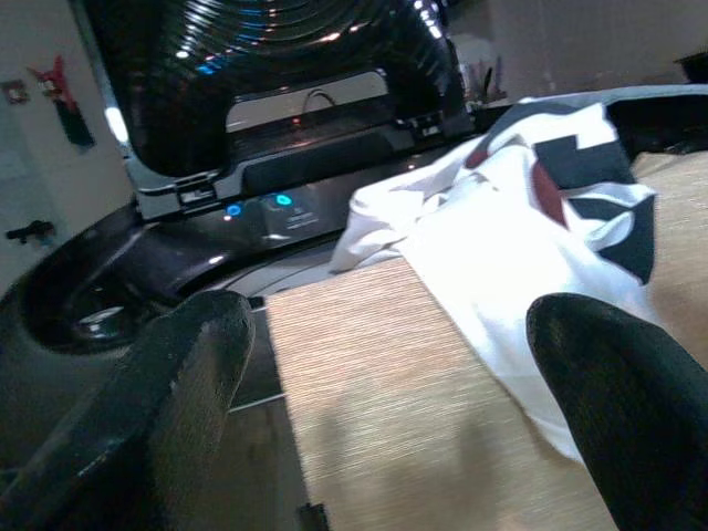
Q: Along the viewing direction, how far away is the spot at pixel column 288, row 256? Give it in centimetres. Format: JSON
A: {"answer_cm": 67}
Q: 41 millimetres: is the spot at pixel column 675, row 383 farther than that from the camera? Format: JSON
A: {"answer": true}
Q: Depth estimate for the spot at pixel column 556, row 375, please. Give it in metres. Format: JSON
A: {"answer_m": 0.09}
